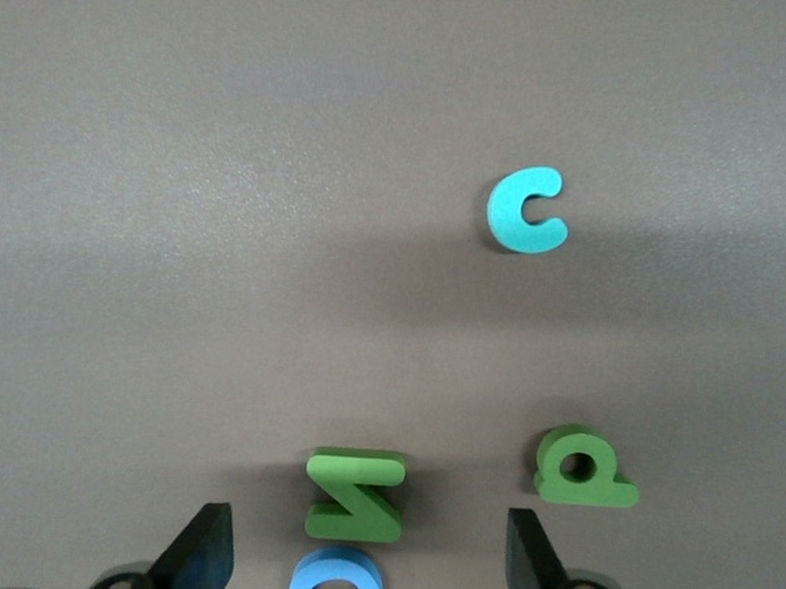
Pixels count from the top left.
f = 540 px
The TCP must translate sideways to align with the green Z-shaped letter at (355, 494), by 0.2 inches to the left.
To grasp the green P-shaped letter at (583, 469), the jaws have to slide right.
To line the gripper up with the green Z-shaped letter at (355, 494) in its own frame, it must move 0.4 inches up.
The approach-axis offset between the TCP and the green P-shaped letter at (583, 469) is 0.6 inches.
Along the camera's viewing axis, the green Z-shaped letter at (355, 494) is 6.9 inches out.
